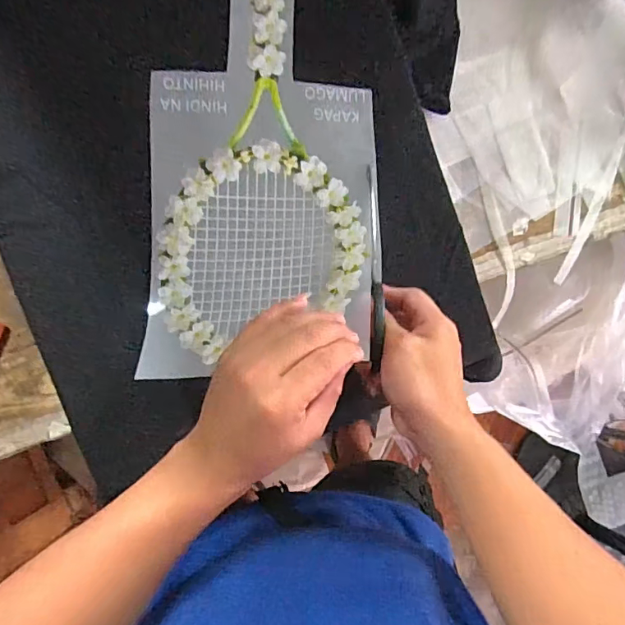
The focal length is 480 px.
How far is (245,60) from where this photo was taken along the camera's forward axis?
0.46 m

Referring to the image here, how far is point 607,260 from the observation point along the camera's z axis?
914 millimetres

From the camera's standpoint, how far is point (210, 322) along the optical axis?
404mm

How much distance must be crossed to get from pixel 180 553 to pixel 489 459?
8.82 inches

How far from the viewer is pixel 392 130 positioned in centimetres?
46.1

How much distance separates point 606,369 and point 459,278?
0.68 meters

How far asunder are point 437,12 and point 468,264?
1.054 ft

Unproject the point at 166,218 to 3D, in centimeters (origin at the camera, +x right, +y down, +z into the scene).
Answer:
(-12.6, -7.8, 44.0)

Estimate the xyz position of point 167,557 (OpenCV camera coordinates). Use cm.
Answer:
(-10.0, 16.8, 31.3)

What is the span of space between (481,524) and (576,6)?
62.1 centimetres

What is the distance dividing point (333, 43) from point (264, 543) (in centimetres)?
43.8

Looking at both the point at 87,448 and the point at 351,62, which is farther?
the point at 351,62

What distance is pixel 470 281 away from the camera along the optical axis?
1.503 ft

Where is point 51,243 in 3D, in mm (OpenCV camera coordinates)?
(-217, -54, 421)

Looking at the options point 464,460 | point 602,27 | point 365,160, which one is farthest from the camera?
point 602,27

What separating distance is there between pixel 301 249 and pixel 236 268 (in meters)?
0.06

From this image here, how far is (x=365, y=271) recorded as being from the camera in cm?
39.2

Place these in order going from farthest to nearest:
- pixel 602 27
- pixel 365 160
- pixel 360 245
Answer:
1. pixel 602 27
2. pixel 365 160
3. pixel 360 245

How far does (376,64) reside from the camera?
465 millimetres

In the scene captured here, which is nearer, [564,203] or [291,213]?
[291,213]

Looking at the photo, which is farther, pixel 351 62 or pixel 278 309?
pixel 351 62

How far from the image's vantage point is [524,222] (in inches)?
23.65

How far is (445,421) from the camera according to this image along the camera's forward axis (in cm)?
32.4
